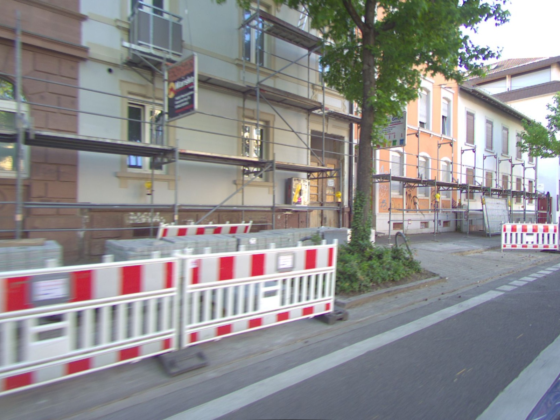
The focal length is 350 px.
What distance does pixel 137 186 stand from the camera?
8.69 meters

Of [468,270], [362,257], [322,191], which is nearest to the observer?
[362,257]

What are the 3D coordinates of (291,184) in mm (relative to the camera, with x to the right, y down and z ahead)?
(389, -795, 11150)

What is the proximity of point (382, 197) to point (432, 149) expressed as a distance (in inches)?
188

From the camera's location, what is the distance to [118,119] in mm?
8404

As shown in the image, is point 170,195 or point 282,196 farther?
point 282,196

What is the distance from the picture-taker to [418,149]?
16461 millimetres

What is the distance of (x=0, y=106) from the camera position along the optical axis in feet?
23.7

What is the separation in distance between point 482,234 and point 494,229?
24.5 inches

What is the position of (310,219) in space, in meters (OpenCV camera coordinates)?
(1.13, 0.33, 12.66)

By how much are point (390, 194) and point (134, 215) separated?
10681 mm

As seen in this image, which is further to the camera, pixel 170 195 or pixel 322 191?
pixel 322 191

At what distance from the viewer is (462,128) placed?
1932cm

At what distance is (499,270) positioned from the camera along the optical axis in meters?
8.42

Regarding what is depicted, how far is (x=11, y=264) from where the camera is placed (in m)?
4.84

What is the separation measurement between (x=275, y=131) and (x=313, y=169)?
1.73 meters

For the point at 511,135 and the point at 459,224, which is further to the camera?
the point at 511,135

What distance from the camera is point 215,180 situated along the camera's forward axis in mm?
9986

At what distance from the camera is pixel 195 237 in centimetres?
647

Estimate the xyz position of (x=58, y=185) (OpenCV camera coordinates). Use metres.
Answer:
(-4.75, -0.51, 7.63)

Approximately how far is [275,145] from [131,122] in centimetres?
431

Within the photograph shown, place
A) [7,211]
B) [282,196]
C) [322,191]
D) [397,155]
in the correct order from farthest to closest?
[397,155]
[322,191]
[282,196]
[7,211]

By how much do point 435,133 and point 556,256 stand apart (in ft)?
27.9
